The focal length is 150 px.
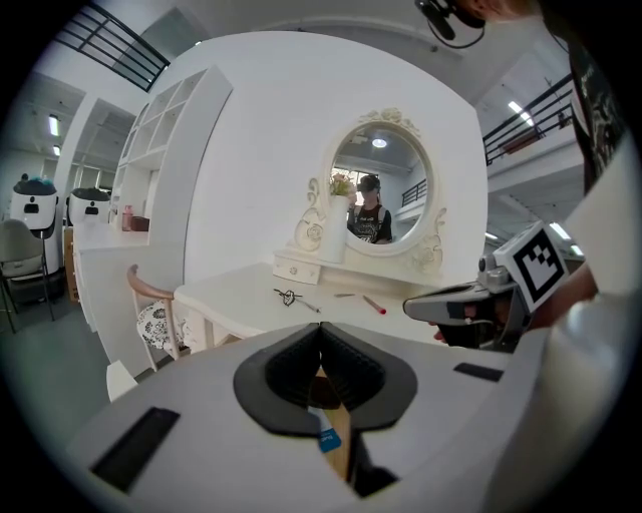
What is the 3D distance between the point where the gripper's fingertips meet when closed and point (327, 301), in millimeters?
313

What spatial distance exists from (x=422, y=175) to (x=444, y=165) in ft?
0.42

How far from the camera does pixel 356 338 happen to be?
0.272 ft

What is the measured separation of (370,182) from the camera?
618 millimetres

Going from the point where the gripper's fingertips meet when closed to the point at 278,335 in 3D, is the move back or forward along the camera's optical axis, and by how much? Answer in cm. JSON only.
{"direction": "back", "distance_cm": 2.3}

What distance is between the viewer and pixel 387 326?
323mm

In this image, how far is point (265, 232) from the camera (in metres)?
0.68

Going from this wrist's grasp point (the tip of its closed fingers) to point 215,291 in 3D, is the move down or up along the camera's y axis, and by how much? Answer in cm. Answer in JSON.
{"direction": "down", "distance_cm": 3.9}

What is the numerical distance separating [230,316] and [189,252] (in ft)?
2.72

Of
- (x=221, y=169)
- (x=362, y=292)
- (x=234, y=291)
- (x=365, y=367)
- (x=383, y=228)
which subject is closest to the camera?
(x=365, y=367)

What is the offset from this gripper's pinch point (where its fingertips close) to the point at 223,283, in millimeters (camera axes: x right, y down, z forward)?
(-278, 30, 266)

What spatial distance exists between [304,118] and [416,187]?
64.4 centimetres

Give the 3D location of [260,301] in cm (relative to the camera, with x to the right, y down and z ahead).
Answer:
(-14.1, 11.2, 33.3)

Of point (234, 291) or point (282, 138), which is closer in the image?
point (234, 291)

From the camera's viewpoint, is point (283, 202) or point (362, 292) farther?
point (283, 202)

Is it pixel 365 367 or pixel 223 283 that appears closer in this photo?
pixel 365 367

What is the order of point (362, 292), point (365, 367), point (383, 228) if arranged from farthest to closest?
1. point (383, 228)
2. point (362, 292)
3. point (365, 367)

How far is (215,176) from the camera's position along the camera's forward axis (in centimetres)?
70.3

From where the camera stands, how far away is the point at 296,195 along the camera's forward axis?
0.64m

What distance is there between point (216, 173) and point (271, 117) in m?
0.44

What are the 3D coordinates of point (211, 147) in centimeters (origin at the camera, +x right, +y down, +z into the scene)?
(-67.1, -65.2, 69.7)

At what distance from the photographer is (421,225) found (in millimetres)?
580

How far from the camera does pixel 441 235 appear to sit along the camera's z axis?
568 mm

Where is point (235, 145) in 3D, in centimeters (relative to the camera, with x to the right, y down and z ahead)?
(-47.5, -60.3, 67.4)

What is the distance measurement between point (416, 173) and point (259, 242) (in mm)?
814

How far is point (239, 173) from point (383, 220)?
2.466 ft

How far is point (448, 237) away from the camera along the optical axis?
22.32 inches
